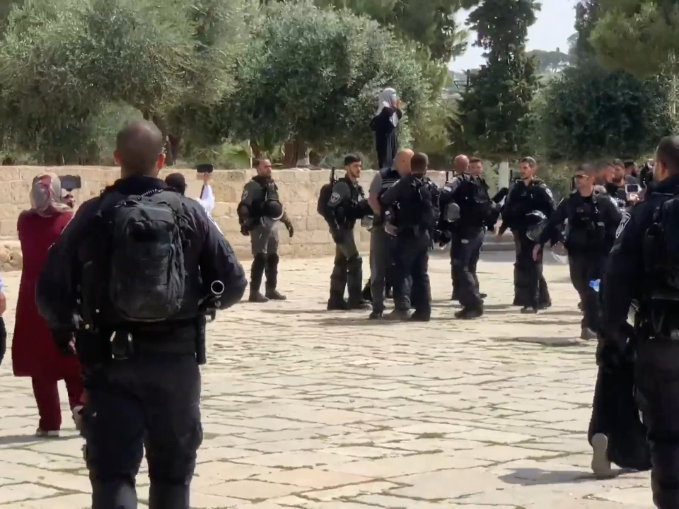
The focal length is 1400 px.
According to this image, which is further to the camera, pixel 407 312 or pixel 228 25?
pixel 228 25

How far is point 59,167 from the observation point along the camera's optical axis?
2292cm

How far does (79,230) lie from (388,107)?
43.6 feet

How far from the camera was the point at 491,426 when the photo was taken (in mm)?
8633

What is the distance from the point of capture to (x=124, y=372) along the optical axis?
4.79 m

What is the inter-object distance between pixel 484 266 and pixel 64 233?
66.1 feet

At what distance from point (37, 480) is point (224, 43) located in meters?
28.2

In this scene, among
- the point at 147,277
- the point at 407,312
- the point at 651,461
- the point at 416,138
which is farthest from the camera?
the point at 416,138

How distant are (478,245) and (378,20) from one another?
41.8m

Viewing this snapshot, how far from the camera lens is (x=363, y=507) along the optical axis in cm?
642

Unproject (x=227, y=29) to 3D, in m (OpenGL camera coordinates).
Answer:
(-2.77, 5.57, -34.69)

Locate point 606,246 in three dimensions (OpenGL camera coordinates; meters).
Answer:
(2.31, 0.07, -12.11)

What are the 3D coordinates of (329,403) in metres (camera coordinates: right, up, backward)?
(-0.06, -1.01, -9.54)

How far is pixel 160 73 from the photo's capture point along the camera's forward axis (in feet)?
106

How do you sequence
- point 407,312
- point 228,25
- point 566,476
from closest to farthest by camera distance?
point 566,476, point 407,312, point 228,25

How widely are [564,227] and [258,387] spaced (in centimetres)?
417

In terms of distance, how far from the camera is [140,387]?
479cm

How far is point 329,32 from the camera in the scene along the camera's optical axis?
121 feet

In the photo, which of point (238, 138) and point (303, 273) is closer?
point (303, 273)

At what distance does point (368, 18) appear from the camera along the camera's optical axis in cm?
4112

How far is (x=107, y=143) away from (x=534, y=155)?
62.9ft

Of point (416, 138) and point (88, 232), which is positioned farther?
point (416, 138)

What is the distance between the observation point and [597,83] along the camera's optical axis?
41.6 meters
